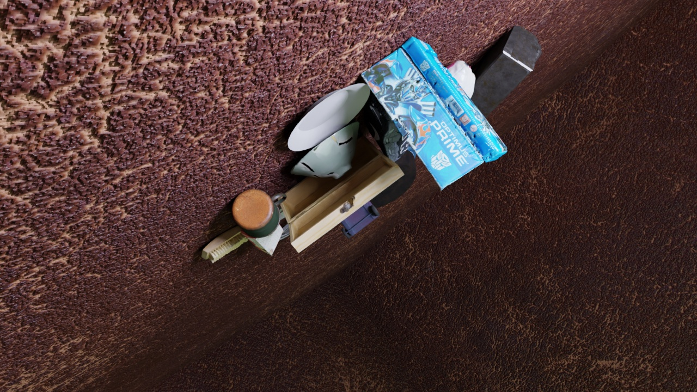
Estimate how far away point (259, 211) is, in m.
0.94
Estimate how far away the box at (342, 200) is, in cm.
104.0
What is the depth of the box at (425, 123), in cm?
82.9
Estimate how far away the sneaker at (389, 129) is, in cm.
102.2
